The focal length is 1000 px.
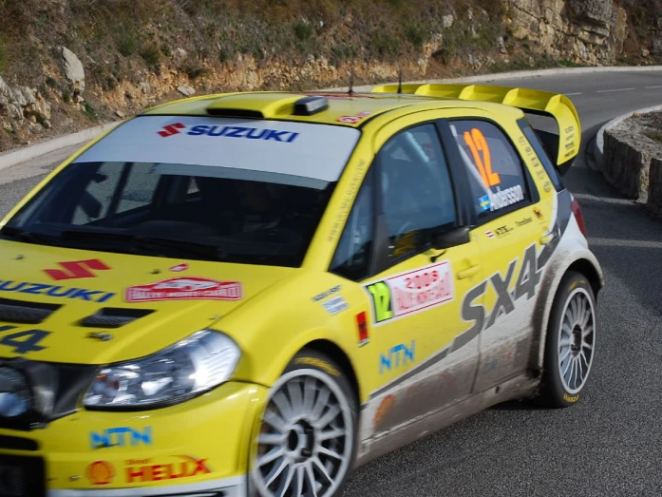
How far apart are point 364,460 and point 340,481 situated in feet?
0.83

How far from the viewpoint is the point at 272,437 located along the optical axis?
3415 mm

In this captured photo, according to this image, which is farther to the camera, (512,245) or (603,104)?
(603,104)

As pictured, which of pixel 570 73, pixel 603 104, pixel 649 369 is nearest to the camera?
pixel 649 369

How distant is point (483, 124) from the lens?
17.0ft

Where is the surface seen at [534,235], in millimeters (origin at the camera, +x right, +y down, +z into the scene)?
(1032, -68, 5093)

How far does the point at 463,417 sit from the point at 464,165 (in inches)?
47.1

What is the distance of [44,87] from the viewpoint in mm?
19591

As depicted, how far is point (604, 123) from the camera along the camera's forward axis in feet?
79.7

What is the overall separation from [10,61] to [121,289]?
55.4ft

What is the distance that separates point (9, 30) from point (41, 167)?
20.7 feet

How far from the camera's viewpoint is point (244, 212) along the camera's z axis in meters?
4.17

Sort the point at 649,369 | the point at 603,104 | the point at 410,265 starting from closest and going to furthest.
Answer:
1. the point at 410,265
2. the point at 649,369
3. the point at 603,104

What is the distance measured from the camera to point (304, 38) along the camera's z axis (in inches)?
1246

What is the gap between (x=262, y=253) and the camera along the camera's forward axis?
395 centimetres

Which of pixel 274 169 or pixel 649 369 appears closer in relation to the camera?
pixel 274 169

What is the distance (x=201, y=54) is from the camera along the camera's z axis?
87.5 feet

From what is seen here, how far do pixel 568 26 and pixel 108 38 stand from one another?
29.7m

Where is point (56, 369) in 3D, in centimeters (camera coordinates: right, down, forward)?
(-87, 38, 318)

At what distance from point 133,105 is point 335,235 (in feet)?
64.8

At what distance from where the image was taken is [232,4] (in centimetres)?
2957

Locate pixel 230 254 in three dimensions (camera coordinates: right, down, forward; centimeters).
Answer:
(-40, 2, 395)

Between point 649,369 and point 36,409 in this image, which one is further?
point 649,369
